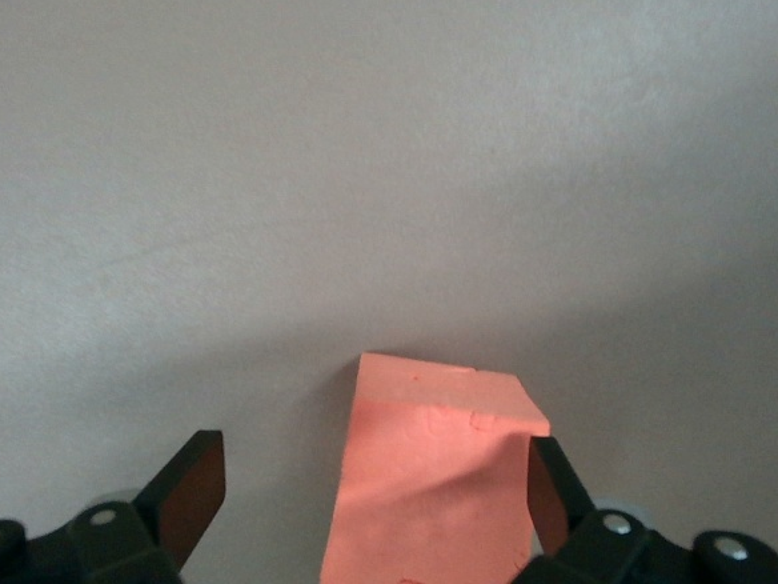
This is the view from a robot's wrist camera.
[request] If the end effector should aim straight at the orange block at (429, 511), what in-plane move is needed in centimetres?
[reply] Right: 1.6 cm, then down: 0.7 cm
